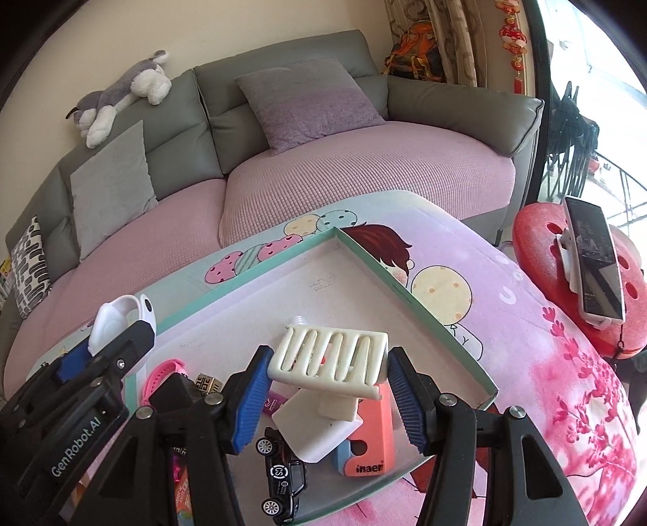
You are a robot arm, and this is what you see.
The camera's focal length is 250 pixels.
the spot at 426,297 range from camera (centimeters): 21.5
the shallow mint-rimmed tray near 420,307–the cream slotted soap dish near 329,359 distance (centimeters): 11.2
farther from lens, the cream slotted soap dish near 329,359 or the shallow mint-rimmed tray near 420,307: shallow mint-rimmed tray
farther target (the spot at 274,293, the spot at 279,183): spot at 279,183
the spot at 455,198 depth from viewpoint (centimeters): 48.7
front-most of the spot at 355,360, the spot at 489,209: spot at 355,360
